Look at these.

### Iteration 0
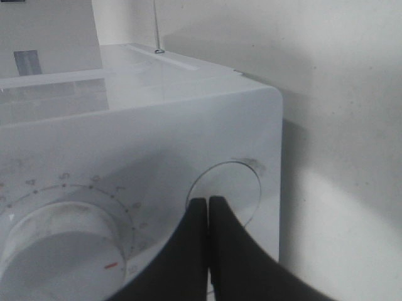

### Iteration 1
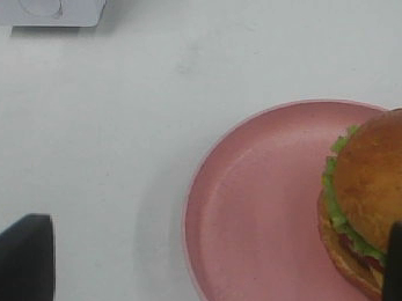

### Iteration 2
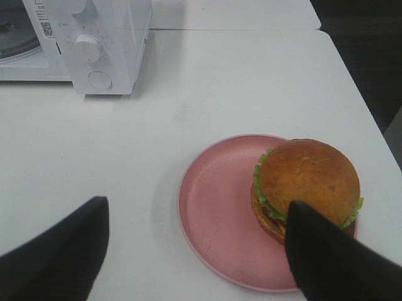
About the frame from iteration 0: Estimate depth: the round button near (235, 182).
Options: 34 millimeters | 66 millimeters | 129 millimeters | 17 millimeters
129 millimeters
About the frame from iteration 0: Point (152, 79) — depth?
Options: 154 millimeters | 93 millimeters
154 millimeters
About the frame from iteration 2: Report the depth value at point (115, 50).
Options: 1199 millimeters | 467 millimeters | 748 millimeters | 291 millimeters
467 millimeters
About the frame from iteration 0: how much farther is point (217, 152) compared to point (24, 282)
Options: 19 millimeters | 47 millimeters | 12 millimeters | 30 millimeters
30 millimeters
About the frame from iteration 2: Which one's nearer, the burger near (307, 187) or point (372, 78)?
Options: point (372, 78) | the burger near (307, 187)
the burger near (307, 187)
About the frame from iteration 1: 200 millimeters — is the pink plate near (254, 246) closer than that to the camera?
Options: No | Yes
No
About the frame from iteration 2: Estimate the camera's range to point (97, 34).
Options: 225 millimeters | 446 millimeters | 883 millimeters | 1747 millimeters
446 millimeters
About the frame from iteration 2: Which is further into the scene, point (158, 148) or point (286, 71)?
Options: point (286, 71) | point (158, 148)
point (286, 71)
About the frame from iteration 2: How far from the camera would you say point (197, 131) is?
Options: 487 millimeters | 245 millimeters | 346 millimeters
487 millimeters
